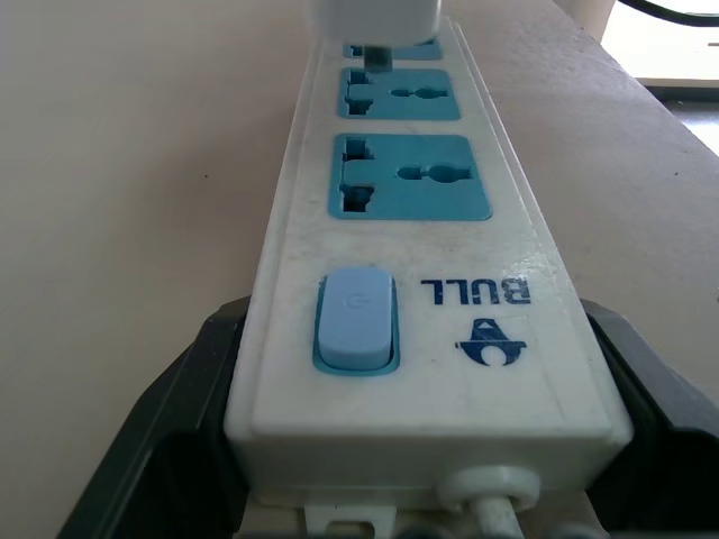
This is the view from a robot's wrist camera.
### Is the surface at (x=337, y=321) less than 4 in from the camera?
Yes.

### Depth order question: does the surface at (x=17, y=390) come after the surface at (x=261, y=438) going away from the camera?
Yes.

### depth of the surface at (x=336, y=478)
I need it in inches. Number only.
2.7

